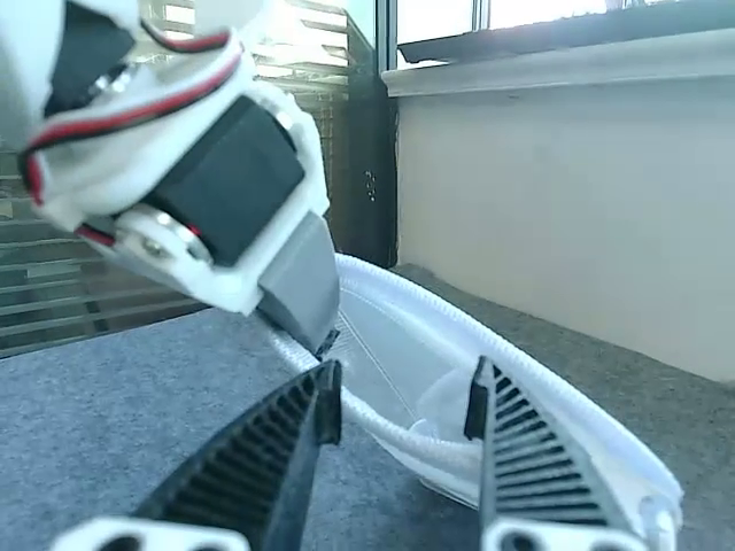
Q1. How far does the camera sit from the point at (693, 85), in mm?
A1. 413 mm

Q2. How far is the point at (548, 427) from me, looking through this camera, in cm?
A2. 9.8 cm

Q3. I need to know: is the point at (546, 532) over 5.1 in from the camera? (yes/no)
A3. no

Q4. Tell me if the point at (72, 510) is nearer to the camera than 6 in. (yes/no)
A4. no

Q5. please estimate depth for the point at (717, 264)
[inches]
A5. 16.8 in

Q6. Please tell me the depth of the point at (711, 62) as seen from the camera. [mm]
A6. 376 mm

